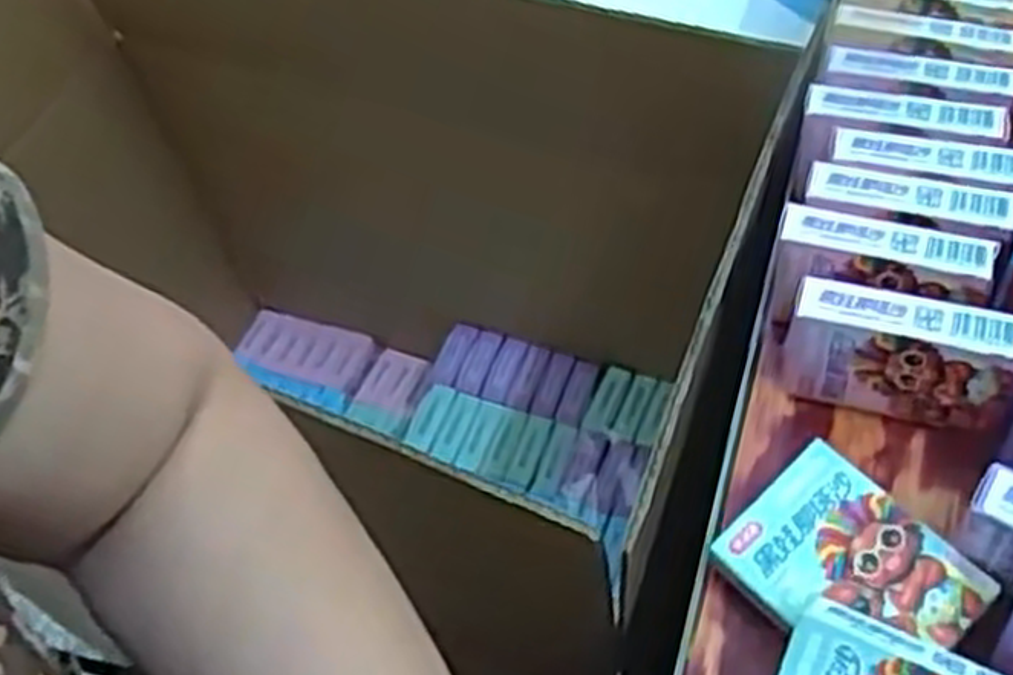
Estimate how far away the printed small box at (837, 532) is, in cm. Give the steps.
Edges: (764, 488), (954, 646)
Physical span ≈ 9.7 cm
Span in pixels = √((954 - 764)² + (646 - 488)²) = 247 px
Focal length ≈ 1130 px
Distance from the camera = focal length × physical span / span in pixels = 1130 × 9.7 / 247 = 44.4 cm
